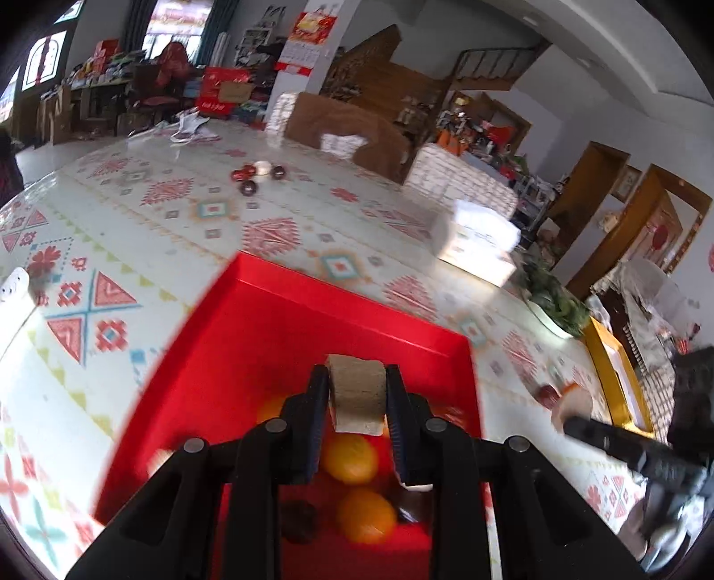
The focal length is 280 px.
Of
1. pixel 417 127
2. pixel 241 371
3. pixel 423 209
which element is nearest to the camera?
pixel 241 371

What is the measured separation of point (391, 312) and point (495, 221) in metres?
0.292

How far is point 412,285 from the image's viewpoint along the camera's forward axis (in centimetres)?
34.3

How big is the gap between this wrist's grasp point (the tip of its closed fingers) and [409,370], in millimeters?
123

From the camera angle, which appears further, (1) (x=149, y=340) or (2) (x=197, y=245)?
(2) (x=197, y=245)

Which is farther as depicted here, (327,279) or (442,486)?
(327,279)

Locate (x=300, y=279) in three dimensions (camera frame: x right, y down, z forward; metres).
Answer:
(-0.047, -0.018, 0.231)

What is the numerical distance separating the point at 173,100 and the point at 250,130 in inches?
109.09

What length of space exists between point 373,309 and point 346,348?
0.136ft

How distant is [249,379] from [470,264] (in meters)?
0.369

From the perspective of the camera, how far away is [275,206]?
35.6cm

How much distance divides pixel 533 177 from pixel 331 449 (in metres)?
4.262

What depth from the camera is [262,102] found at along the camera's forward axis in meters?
1.972

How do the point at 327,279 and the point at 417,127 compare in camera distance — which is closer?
the point at 327,279

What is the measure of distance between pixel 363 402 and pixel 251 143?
624 millimetres

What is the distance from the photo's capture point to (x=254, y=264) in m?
0.226

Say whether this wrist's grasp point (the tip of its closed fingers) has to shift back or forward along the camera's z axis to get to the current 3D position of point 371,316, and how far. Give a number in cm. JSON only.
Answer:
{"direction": "forward", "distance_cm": 11.7}

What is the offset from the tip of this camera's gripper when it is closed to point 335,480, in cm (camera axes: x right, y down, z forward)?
(-1.3, 8.2, 2.1)

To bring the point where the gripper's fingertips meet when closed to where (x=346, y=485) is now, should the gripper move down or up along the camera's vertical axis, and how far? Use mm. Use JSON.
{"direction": "down", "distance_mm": 87}

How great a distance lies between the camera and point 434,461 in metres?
0.073

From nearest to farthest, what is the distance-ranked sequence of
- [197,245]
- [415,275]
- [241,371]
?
[241,371] < [197,245] < [415,275]

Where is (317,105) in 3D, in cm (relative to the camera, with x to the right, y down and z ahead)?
(-12.3, -62.2, 70.8)

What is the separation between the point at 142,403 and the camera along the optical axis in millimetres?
114

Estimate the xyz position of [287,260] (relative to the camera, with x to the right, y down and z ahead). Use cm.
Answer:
(-7.4, -4.3, 28.8)

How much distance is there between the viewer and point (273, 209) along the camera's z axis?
13.76 inches

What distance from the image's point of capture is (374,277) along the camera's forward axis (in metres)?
0.325

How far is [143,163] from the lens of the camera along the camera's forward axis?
324 millimetres
